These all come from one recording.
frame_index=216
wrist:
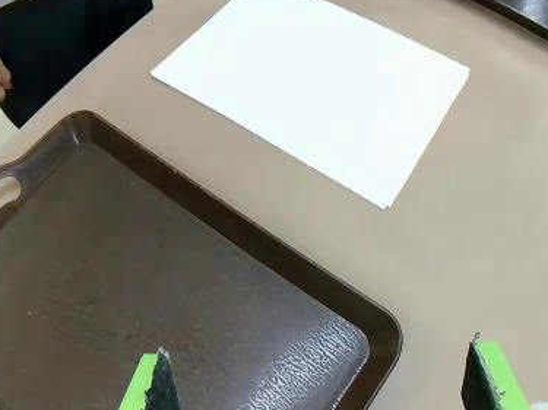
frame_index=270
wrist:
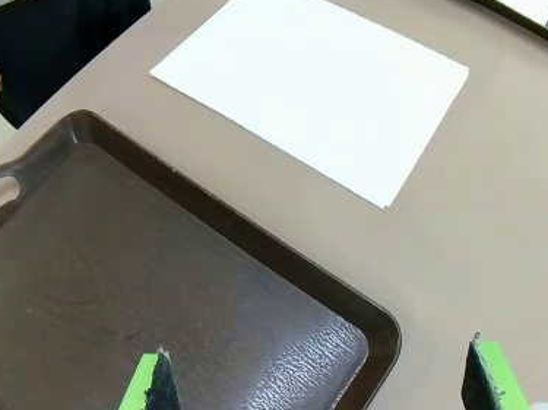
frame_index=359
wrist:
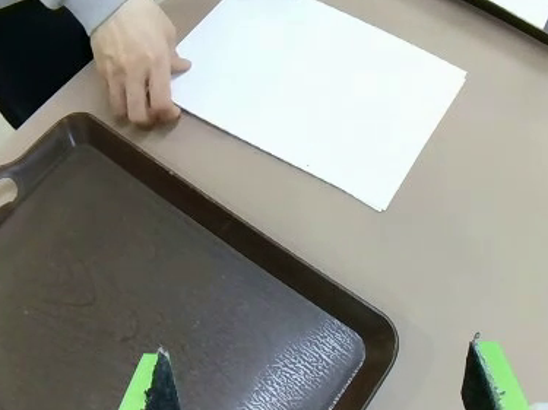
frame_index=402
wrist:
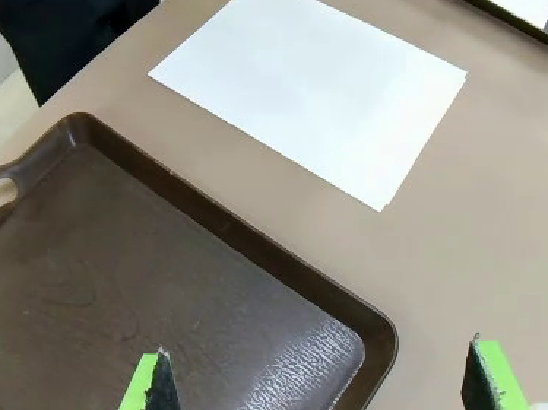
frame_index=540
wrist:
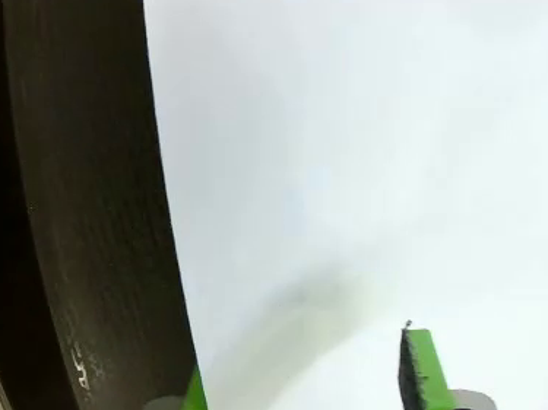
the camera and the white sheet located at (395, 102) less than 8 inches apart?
Yes
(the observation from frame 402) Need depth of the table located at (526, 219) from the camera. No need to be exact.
Roughly 19 inches from the viewpoint.
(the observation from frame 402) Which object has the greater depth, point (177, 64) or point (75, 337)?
That's point (177, 64).
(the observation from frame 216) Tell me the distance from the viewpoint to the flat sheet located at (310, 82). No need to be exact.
Its depth is about 22 inches.
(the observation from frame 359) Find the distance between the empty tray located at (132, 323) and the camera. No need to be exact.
Looks like 17 inches.
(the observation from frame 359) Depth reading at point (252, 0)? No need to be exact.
I'd say 25 inches.
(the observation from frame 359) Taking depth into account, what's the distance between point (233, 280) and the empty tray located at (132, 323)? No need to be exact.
Roughly 4 inches in a straight line.
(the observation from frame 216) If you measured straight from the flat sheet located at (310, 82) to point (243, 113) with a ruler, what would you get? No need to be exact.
Straight line: 3 inches.
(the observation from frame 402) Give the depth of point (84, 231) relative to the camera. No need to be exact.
About 19 inches from the camera.
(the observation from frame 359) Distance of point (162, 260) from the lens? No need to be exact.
Roughly 18 inches.
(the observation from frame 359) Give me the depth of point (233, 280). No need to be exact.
About 18 inches from the camera.
